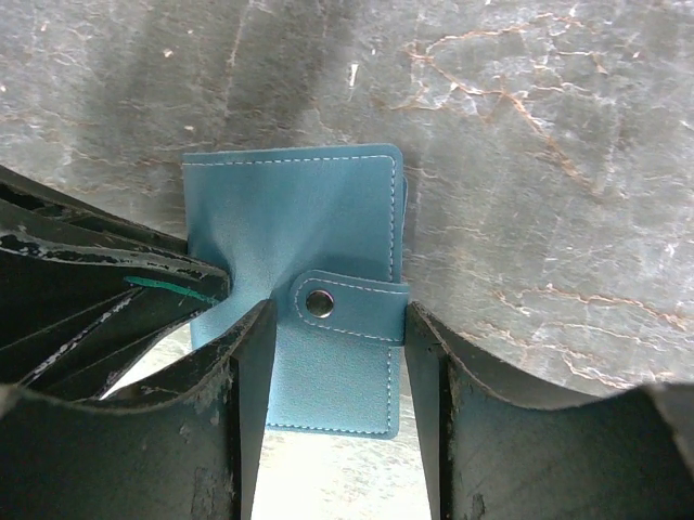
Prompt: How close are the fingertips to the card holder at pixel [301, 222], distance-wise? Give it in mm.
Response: About 34 millimeters.

